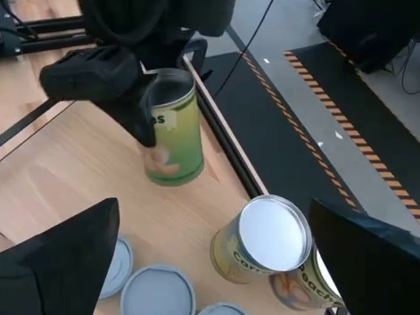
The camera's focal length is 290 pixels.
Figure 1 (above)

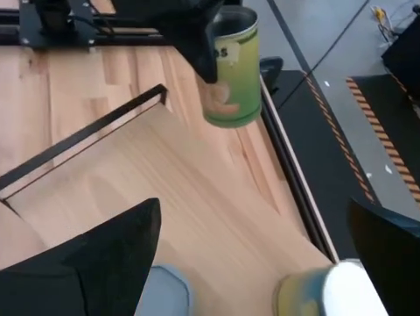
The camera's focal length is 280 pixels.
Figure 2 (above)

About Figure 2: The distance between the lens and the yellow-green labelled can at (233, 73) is 0.25 meters.
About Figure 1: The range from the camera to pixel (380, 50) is 2.16 meters.
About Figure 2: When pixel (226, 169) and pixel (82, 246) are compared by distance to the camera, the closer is pixel (82, 246).
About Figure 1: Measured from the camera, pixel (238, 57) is 2.04 meters away.
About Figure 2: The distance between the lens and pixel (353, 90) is 2.01 meters.
